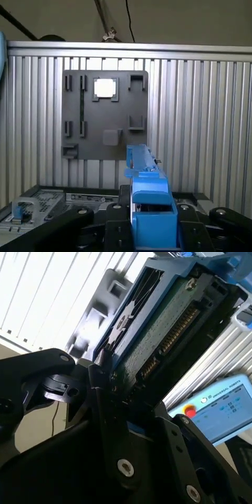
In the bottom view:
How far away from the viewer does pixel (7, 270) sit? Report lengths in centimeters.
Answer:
About 41.5 cm.
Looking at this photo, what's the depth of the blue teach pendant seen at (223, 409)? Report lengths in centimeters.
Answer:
About 60.8 cm.
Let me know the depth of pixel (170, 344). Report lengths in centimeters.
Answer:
About 10.4 cm.
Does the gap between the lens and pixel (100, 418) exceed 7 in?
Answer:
No.
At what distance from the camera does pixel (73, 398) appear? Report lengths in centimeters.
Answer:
About 11.4 cm.
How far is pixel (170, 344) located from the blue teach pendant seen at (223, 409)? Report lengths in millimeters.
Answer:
About 575 mm.
